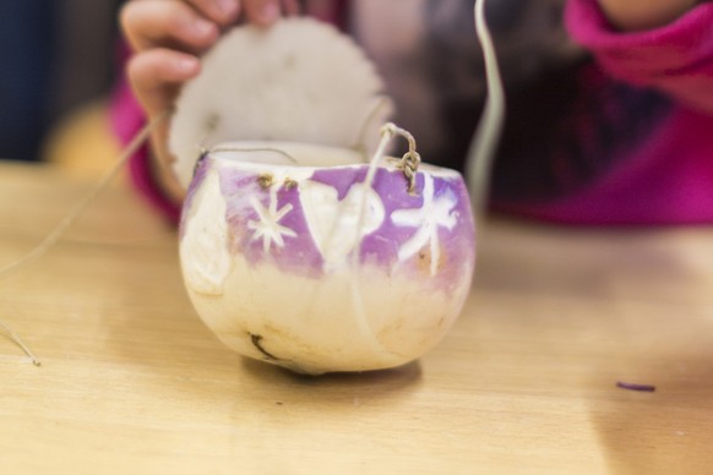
**The length of the round turnip slice is what?
(A) 7.3 cm
(B) 14.5 cm**
(A)

